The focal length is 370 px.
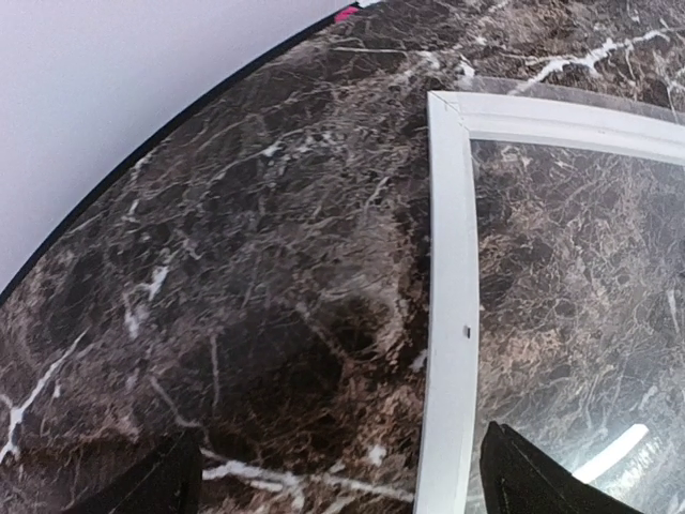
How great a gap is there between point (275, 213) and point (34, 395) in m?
0.20

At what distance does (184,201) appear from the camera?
19.8 cm

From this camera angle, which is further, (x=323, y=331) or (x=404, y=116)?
(x=404, y=116)

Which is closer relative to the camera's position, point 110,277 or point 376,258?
point 376,258

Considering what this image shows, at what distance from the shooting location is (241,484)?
14.5 cm

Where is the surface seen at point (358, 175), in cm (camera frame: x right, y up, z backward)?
(1.3, 4.2, -18.5)

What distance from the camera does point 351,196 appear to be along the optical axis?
0.18 m

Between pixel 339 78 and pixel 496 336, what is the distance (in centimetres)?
17.1

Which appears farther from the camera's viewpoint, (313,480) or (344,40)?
(344,40)

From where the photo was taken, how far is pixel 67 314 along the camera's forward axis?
0.621ft

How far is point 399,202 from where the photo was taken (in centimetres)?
17.6

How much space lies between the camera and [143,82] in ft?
0.68

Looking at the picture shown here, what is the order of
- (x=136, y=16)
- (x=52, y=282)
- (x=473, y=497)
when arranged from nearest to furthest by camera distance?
(x=473, y=497) < (x=136, y=16) < (x=52, y=282)

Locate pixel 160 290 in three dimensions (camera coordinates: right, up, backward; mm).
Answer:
(-93, -17, -183)

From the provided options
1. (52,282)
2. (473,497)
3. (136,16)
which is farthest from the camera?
(52,282)

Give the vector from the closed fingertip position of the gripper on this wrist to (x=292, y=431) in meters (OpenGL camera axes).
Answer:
(-0.021, -0.022, -0.058)

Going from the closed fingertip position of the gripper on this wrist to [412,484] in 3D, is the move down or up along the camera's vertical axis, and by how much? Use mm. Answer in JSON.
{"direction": "down", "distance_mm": 43}

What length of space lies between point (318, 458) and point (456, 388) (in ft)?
0.22

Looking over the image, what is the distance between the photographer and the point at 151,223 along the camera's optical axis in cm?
19.8

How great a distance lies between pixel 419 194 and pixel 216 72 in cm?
17.6

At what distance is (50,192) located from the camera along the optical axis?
211mm

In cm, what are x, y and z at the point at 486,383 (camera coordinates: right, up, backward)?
(6.6, -5.4, -14.3)

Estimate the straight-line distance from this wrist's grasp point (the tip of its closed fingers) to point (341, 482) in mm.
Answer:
64

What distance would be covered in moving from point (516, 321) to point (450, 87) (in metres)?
0.14

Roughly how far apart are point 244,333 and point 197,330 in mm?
26

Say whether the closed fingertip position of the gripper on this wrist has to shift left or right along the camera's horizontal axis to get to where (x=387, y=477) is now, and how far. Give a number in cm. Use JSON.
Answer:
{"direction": "right", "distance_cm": 2.1}

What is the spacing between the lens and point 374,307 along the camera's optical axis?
0.532 ft
